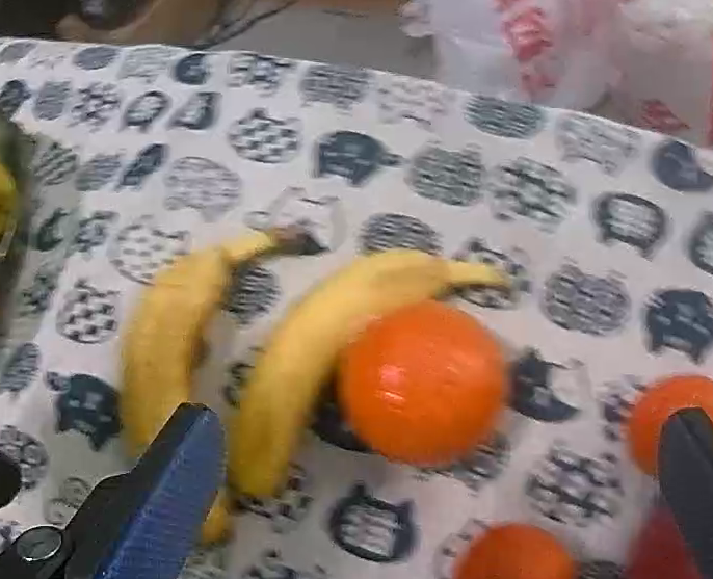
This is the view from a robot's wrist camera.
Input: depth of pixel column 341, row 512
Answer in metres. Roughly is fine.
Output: 0.27 m
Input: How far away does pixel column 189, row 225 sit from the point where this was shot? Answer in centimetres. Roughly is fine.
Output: 33 cm
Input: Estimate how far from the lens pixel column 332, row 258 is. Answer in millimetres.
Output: 326 mm
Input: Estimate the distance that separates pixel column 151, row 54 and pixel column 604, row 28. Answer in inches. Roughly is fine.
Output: 22 in
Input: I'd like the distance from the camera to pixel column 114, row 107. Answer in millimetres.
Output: 404 mm
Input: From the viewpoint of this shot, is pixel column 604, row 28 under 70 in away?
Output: Yes
